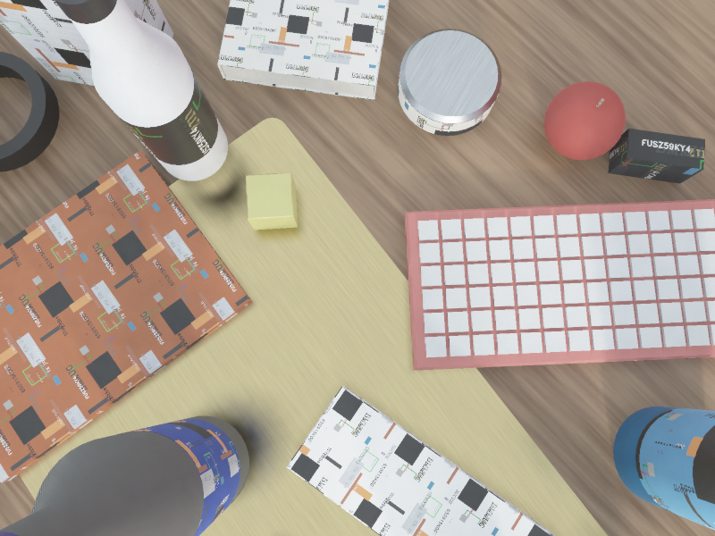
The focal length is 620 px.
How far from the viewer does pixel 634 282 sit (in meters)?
0.500

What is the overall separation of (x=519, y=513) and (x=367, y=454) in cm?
11.1

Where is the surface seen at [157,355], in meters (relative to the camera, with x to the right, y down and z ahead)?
(-0.158, 0.070, 0.492)

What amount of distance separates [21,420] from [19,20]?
0.988 ft

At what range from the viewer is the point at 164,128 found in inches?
16.68

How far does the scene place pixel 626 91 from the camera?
0.548 metres

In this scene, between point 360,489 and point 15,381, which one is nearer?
point 360,489

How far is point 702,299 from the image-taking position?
0.501 metres

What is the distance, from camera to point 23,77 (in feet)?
1.714

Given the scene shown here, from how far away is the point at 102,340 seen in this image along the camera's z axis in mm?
494

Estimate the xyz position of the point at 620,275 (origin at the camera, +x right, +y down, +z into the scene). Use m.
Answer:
(0.213, 0.006, 0.501)

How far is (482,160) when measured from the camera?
53.6 cm

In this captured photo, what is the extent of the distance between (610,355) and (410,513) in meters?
0.204

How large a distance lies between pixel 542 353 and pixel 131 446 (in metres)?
0.319

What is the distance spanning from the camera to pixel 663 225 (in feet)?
1.668

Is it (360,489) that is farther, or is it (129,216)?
(129,216)

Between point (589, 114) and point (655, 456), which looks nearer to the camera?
point (655, 456)

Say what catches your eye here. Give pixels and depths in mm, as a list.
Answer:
- box (657, 155): 497 mm
- can (449, 81): 511 mm
